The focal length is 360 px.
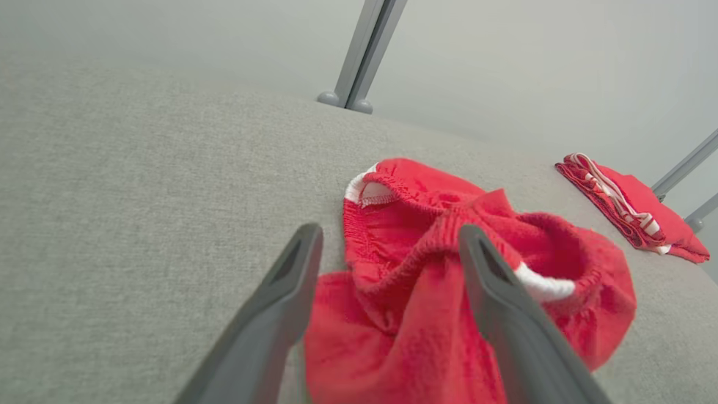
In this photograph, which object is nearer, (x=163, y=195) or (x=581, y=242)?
(x=581, y=242)

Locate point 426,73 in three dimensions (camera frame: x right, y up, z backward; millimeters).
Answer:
(129, 244, -677)

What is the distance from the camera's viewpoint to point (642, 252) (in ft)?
1.275

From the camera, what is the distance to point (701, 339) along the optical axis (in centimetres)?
31.1

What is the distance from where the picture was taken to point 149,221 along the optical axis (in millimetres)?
204

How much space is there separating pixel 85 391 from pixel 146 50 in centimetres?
57.2

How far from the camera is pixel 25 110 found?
0.238m

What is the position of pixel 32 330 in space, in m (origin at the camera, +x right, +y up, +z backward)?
(-0.131, -0.052, -0.152)

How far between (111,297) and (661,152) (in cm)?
125.1

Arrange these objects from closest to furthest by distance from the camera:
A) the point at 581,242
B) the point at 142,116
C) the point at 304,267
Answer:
the point at 304,267 < the point at 581,242 < the point at 142,116

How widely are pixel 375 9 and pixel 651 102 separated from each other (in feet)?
2.371

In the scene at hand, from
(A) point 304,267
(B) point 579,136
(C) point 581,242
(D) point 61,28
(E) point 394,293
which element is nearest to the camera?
(A) point 304,267

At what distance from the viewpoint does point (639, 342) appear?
272mm

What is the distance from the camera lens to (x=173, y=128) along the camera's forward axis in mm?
269

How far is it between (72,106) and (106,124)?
28 mm

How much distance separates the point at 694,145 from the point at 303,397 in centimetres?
128.7

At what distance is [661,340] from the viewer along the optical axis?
0.936 feet

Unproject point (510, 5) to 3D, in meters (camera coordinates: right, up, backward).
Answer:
(0.263, 0.345, -0.604)

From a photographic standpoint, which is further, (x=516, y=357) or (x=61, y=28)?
(x=61, y=28)

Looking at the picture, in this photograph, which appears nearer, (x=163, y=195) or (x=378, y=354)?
(x=378, y=354)

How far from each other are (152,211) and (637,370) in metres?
0.356

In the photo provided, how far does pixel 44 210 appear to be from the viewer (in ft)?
0.626

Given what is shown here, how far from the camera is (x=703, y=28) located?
668mm
